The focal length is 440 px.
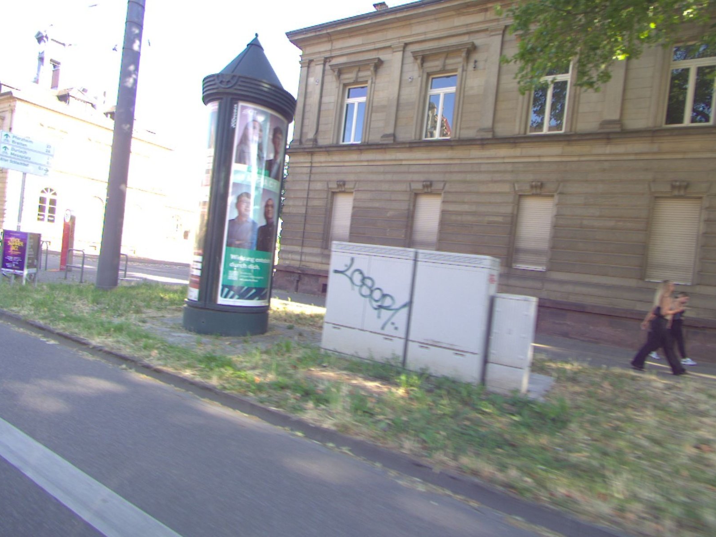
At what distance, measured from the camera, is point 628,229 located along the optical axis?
1126 cm

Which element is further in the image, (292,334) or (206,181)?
(292,334)

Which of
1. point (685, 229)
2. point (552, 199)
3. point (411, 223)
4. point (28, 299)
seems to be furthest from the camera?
point (411, 223)

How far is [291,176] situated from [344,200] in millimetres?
2608

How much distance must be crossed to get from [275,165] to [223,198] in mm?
1160

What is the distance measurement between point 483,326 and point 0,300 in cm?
866

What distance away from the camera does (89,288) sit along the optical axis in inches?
443

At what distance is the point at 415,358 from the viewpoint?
5940mm

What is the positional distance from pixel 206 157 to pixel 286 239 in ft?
31.8

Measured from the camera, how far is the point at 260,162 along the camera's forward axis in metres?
7.95

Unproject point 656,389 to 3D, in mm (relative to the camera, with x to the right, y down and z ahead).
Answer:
(4570, 1778, 6514)

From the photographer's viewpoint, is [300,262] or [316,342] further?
[300,262]

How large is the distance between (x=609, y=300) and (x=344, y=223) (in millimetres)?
9136

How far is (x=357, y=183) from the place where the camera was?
1598 centimetres

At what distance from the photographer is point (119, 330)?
7002 mm

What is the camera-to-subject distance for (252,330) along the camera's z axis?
26.1ft

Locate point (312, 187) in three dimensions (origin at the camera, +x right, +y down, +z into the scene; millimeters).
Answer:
(-1730, -2993, 17087)

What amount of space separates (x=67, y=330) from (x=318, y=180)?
445 inches

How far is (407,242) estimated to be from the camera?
14.8m

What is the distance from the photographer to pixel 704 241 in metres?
10.4

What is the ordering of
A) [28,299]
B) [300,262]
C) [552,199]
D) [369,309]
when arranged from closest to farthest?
[369,309]
[28,299]
[552,199]
[300,262]

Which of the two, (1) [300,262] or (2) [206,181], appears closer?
(2) [206,181]

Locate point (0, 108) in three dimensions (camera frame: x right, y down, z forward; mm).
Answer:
(-26682, -11480, 34634)
